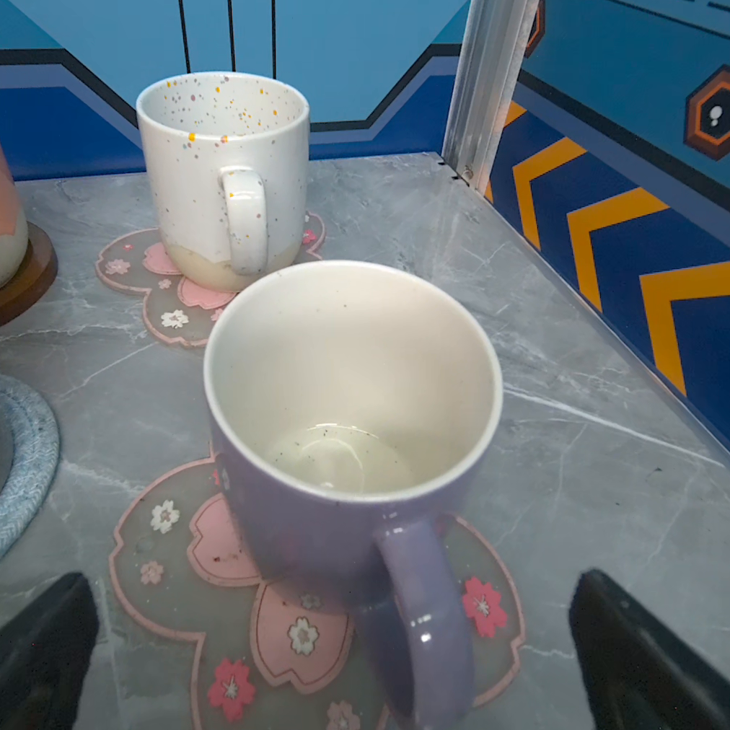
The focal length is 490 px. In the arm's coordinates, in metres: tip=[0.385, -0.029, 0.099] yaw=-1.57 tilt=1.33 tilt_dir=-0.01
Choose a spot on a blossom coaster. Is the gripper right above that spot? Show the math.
Blossom coaster: at (151, 283)
Spot straight below the gripper: (313, 720)
Error right in the picture ≈ -0.103 m
Error up in the picture ≈ 0.202 m
Picture right, in the arm's axes = (cos(yaw), sin(yaw)) = (cos(-1.57), sin(-1.57)) = (0.001, -1.000)
Picture up, in the arm's axes = (-sin(yaw), cos(yaw)) = (1.000, 0.001)
Move = error right × picture right + error up × picture up = -0.103 × (0.001, -1.000) + 0.202 × (1.000, 0.001) = (0.202, 0.103) m
New position = tip + move = (0.385, -0.029) + (0.202, 0.103) = (0.587, 0.074) m
Distance to move = √(0.202² + 0.103²) = 0.227 m
Lined up (within 0.02 m)? 0.227 ≥ 0.02, so no
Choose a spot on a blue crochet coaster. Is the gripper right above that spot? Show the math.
Blue crochet coaster: at (8, 499)
Spot straight below the gripper: (313, 720)
Error right in the picture ≈ -0.122 m
Error up in the picture ≈ 0.066 m
Picture right, in the arm's axes = (cos(yaw), sin(yaw)) = (cos(-1.57), sin(-1.57)) = (0.001, -1.000)
Picture up, in the arm's axes = (-sin(yaw), cos(yaw)) = (1.000, 0.001)
Move = error right × picture right + error up × picture up = -0.122 × (0.001, -1.000) + 0.066 × (1.000, 0.001) = (0.066, 0.122) m
New position = tip + move = (0.385, -0.029) + (0.066, 0.122) = (0.451, 0.093) m
Distance to move = √(0.066² + 0.122²) = 0.139 m
Lined up (within 0.02 m)? 0.139 ≥ 0.02, so no
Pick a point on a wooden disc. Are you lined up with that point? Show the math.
Wooden disc: at (22, 283)
Spot straight below the gripper: (313, 720)
Error right in the picture ≈ -0.169 m
Error up in the picture ≈ 0.186 m
Picture right, in the arm's axes = (cos(yaw), sin(yaw)) = (cos(-1.57), sin(-1.57)) = (0.001, -1.000)
Picture up, in the arm's axes = (-sin(yaw), cos(yaw)) = (1.000, 0.001)
Move = error right × picture right + error up × picture up = -0.169 × (0.001, -1.000) + 0.186 × (1.000, 0.001) = (0.186, 0.169) m
New position = tip + move = (0.385, -0.029) + (0.186, 0.169) = (0.571, 0.140) m
Distance to move = √(0.186² + 0.169²) = 0.251 m
Lined up (within 0.02 m)? 0.251 ≥ 0.02, so no
